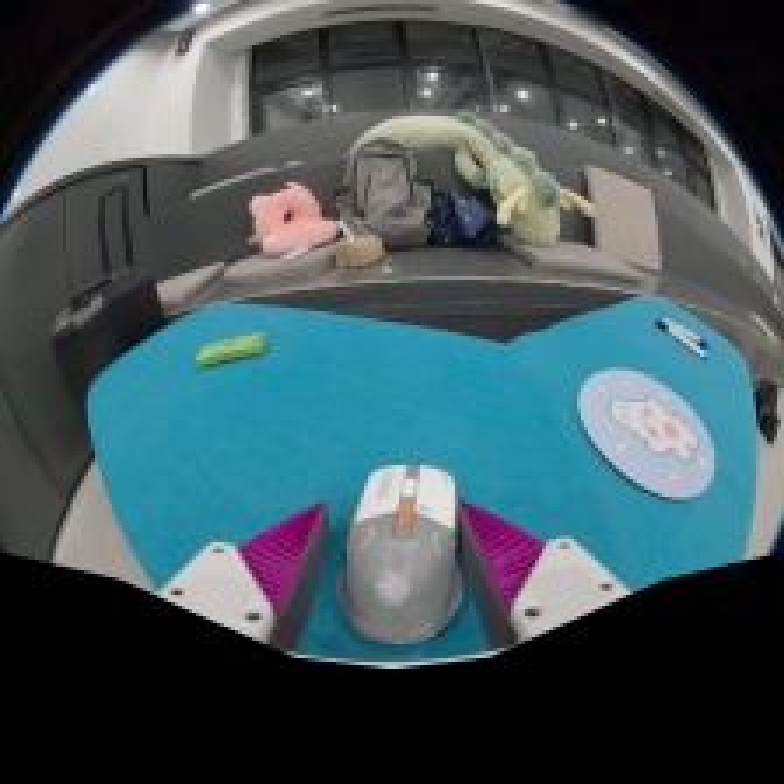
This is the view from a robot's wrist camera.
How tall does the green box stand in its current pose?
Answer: 0.023 m
